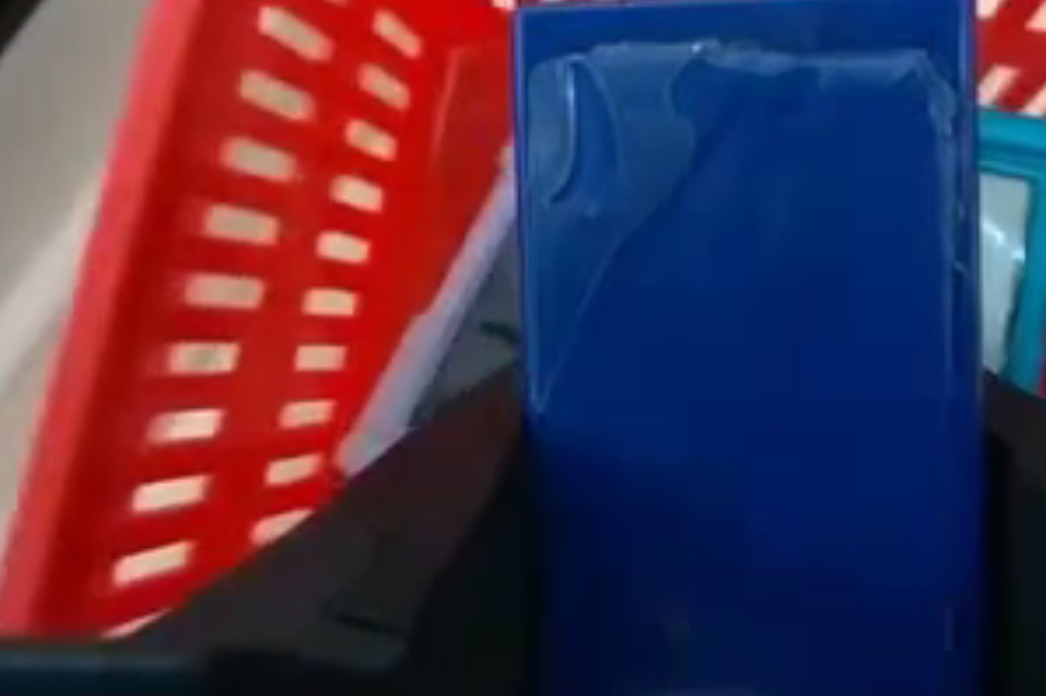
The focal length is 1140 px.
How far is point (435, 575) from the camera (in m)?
0.065
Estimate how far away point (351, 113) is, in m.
0.134
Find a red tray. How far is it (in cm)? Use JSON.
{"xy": [271, 190], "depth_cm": 12.1}
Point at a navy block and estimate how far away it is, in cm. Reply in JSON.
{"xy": [746, 382], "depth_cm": 8.2}
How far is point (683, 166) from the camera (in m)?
0.083
